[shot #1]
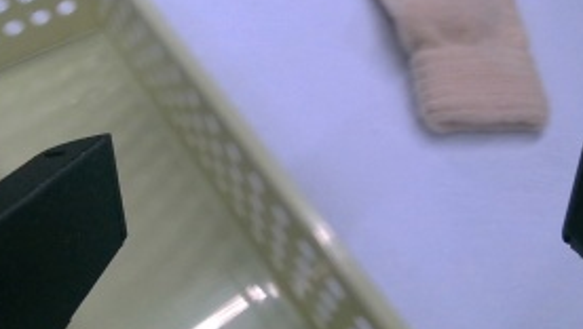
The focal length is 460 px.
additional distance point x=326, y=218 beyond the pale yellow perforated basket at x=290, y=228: 3.0 inches
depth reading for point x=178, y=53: 6.8 inches
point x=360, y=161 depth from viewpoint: 9.7 inches
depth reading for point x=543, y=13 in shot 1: 12.1 inches
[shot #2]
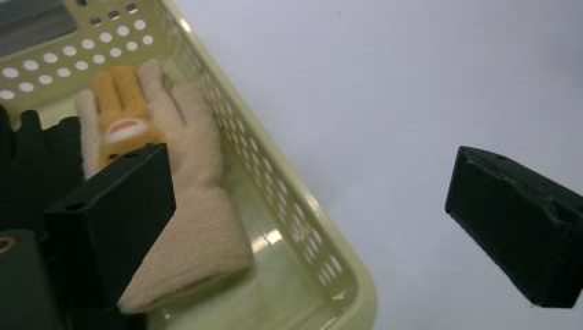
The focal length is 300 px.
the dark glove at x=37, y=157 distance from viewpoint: 7.9 inches
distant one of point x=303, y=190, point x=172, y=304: point x=172, y=304
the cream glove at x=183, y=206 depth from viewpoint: 6.8 inches
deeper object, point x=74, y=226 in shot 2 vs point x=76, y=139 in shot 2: point x=76, y=139 in shot 2
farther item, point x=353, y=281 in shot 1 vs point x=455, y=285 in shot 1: point x=455, y=285 in shot 1
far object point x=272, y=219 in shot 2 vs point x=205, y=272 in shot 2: point x=272, y=219 in shot 2
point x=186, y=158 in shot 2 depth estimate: 7.4 inches
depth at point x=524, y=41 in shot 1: 10.9 inches
